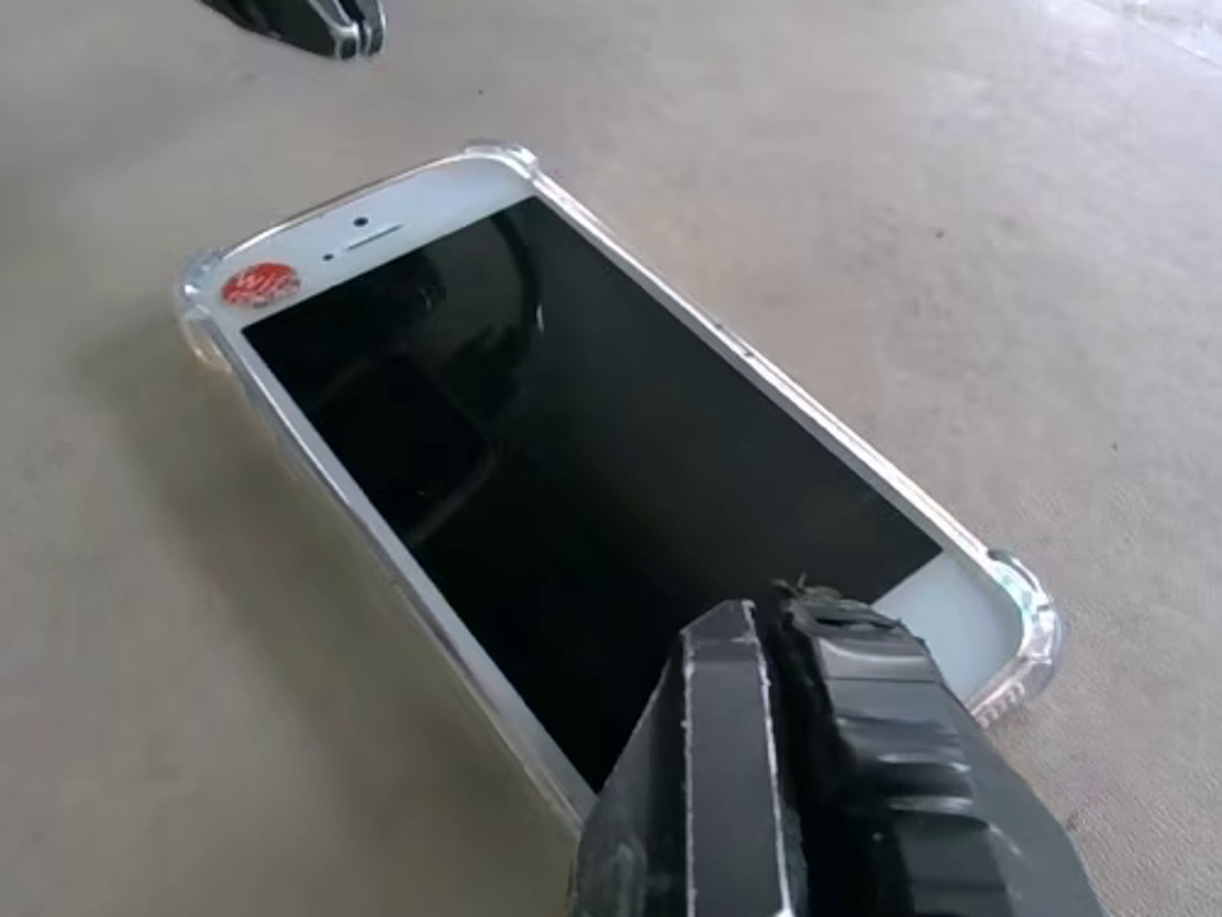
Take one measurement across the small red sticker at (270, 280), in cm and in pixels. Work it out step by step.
Actual size ≈ 1.1 cm
Opposite edges: (225, 299), (296, 271)
Apparent size = sqrt((296 - 225)^2 + (299 - 271)^2) = 76 px
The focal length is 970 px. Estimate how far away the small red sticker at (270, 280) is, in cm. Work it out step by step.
Depth = focal length * actual size / apparent size = 970 * 1.1 / 76 = 14.0 cm
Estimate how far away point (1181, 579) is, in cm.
12.6
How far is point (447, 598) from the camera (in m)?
0.116
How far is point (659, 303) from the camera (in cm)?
14.7
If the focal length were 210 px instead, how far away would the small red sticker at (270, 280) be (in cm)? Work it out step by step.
Depth = focal length * actual size / apparent size = 210 * 1.1 / 76 = 3.0 cm
